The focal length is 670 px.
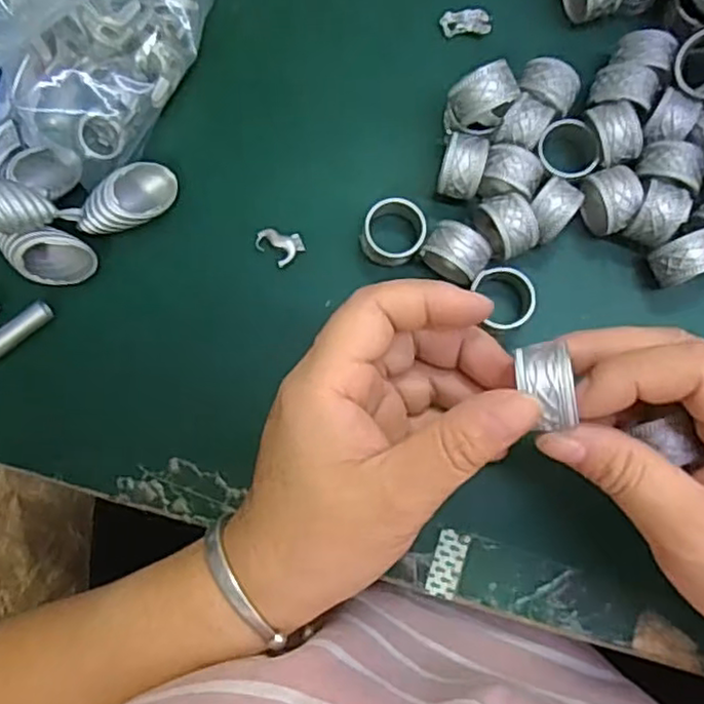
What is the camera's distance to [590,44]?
323 millimetres

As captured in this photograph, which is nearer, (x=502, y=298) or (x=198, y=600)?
(x=198, y=600)

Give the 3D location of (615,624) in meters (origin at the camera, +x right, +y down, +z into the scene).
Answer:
(0.111, 0.115, 0.295)

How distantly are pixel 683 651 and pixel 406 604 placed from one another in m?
0.115

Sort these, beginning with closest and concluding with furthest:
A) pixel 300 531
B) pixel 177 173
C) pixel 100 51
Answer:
pixel 300 531 < pixel 100 51 < pixel 177 173

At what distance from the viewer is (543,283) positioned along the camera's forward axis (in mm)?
310

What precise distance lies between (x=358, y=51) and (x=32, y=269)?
0.616 ft

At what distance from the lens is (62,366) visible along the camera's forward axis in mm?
310

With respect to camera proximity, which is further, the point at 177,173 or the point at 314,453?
the point at 177,173

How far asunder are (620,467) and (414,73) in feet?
0.683

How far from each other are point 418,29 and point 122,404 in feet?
0.753

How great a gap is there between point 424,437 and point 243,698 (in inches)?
3.63

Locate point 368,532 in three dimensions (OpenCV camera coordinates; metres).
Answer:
(0.005, 0.055, 0.208)

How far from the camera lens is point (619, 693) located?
30.5 centimetres

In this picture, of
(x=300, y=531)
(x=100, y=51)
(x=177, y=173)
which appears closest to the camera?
(x=300, y=531)

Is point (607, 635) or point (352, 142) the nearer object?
point (607, 635)

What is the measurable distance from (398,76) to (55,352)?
21.1cm

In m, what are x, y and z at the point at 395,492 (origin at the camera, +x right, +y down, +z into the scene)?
(0.013, 0.043, 0.209)

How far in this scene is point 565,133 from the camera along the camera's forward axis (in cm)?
32.5

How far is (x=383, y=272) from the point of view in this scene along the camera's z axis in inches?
12.31

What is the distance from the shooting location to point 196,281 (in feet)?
1.016

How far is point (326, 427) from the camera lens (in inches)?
8.36

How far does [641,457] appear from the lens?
0.223 meters
